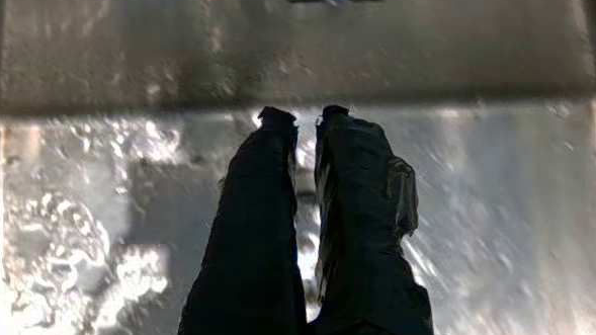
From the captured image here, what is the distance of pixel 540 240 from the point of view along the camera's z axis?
0.51 m

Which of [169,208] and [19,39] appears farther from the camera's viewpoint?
[169,208]

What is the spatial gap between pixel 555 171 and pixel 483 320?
12.5 cm

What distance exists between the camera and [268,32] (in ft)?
1.24

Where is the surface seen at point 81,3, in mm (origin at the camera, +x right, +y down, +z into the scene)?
(-109, -82, 323)

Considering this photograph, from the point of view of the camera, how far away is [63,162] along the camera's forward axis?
1.558 feet

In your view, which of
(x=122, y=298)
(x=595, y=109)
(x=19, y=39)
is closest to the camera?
(x=19, y=39)

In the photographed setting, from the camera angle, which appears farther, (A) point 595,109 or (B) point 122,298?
(A) point 595,109

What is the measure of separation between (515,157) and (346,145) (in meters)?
0.42

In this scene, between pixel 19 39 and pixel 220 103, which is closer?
pixel 19 39

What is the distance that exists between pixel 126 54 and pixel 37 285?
0.19m

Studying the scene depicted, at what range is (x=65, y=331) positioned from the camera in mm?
458

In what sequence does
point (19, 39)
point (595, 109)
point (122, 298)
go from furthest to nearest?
point (595, 109)
point (122, 298)
point (19, 39)

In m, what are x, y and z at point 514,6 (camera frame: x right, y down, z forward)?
(0.112, -0.085, 0.369)

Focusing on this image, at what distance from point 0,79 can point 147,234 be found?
14.9 centimetres

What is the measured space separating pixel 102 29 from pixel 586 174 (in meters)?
0.37

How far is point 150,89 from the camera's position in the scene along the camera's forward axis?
1.466 feet

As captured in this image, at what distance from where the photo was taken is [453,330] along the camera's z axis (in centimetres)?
49.1

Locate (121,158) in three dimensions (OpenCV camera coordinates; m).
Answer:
(-0.133, -0.006, 0.481)

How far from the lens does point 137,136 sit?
0.48 metres

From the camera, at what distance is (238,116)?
19.54 inches

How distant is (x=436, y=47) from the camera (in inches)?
16.37

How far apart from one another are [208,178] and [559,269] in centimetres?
26.7
